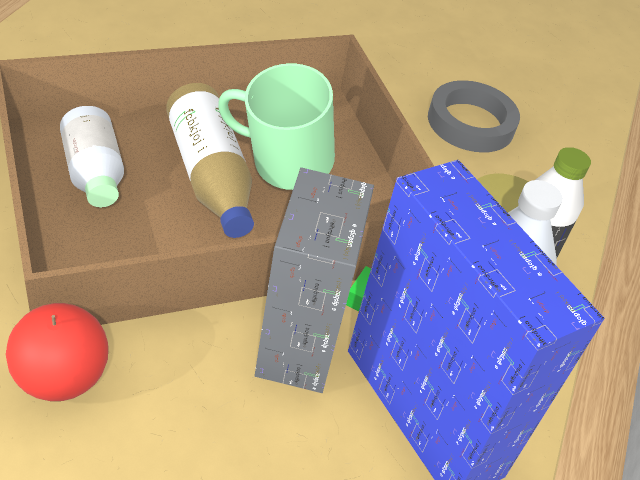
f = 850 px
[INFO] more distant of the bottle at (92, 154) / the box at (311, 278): the bottle
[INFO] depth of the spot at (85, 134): 0.838 m
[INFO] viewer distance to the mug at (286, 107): 0.885 m
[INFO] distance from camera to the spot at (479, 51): 1.147 m
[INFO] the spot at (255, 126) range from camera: 0.808 m
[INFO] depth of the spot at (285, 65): 0.834 m
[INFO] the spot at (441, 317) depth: 0.616 m
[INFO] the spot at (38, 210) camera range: 0.831 m
